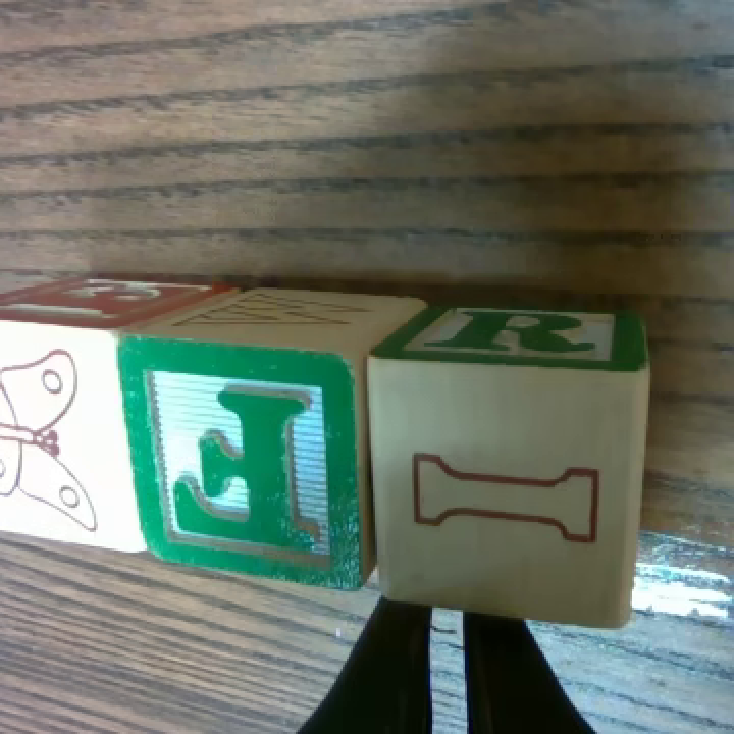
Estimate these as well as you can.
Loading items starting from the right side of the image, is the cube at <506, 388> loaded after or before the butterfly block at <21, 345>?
before
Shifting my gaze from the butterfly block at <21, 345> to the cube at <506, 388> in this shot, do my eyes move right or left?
right
